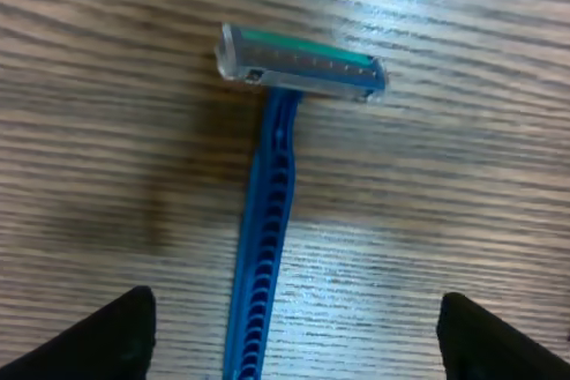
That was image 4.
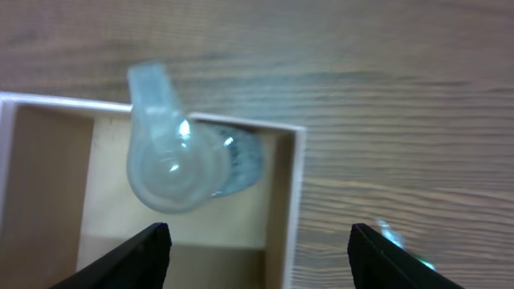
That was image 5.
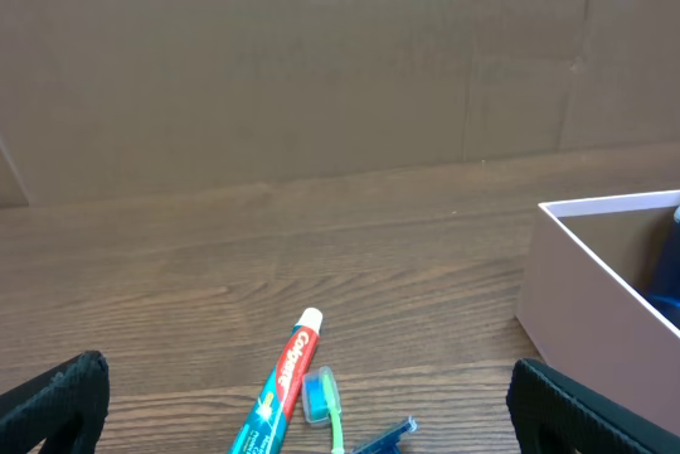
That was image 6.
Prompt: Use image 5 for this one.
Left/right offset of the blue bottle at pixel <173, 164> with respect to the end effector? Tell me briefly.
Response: Best guess: 3.0 cm left.

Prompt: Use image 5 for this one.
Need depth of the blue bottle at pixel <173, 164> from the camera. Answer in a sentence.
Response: I'd say 9.7 cm.

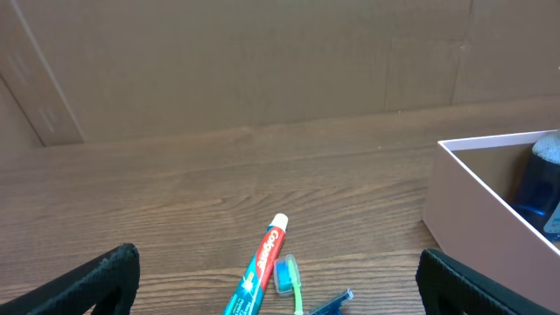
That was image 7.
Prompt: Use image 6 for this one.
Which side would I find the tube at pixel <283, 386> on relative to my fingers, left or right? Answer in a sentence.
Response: It's left for the tube at pixel <283, 386>.

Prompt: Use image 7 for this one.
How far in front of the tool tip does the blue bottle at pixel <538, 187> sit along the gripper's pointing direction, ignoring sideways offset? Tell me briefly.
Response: Approximately 15.7 cm.

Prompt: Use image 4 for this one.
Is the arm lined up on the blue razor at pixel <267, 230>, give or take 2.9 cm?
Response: Yep.

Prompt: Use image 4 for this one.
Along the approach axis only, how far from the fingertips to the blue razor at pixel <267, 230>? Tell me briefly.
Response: 1.7 cm more.

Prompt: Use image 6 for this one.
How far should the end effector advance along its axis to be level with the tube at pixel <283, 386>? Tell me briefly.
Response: 12.9 cm from the fingertips.

